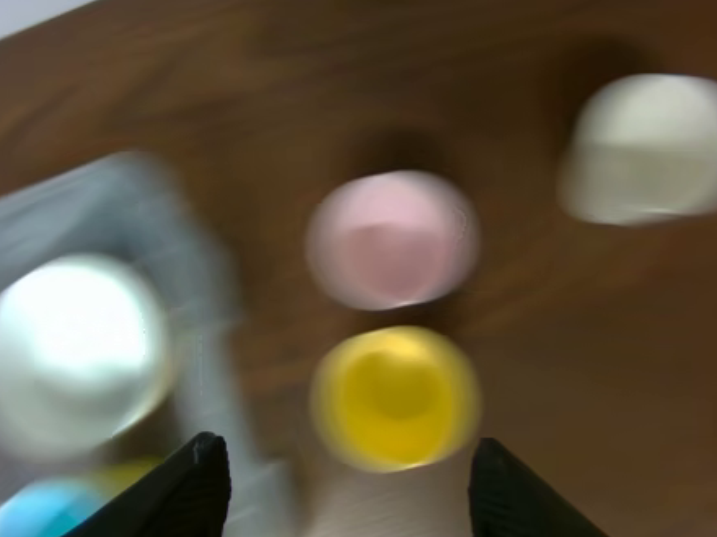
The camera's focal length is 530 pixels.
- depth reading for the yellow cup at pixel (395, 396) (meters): 0.316
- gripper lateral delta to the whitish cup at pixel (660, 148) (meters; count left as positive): -0.190
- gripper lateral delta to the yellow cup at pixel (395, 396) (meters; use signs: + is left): -0.030
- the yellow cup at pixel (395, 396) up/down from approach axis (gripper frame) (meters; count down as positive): 0.120
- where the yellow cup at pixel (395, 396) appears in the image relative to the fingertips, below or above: above
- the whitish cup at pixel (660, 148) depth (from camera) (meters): 0.316
